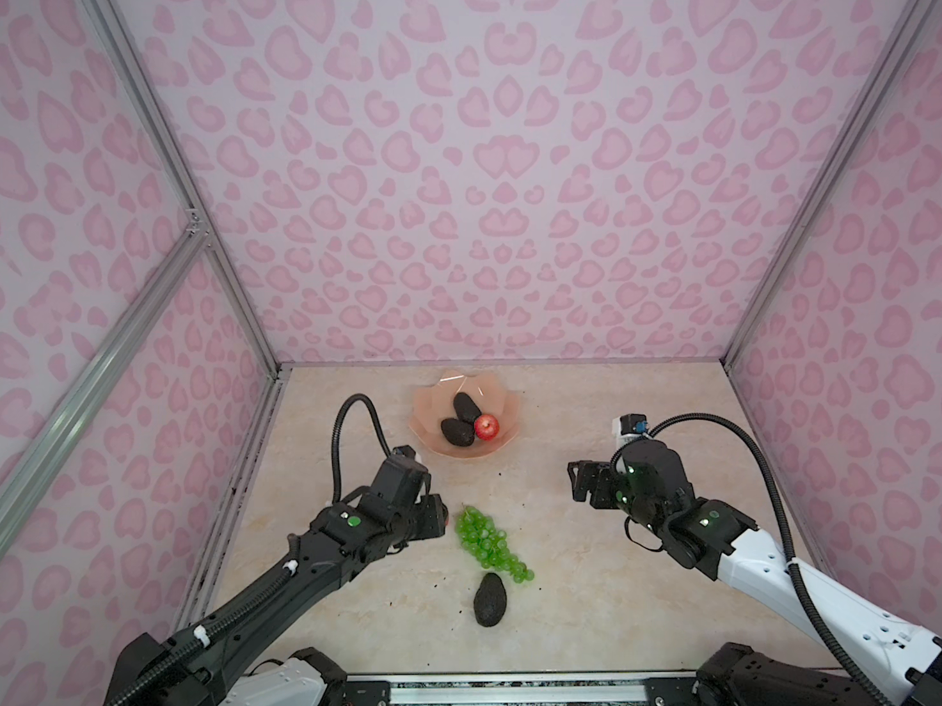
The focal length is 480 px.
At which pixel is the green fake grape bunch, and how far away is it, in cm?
(475, 529), 90.7 cm
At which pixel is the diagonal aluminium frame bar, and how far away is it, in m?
(192, 237), 0.908 m
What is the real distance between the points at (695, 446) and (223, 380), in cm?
106.1
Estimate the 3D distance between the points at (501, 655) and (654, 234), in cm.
87.2
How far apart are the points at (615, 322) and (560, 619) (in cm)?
69.6
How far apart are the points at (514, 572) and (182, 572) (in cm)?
64.0
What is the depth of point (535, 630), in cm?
82.4
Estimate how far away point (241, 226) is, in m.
0.978
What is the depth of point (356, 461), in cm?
105.5
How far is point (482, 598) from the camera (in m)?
0.814
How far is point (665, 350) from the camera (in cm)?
124.4
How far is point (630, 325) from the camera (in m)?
1.185
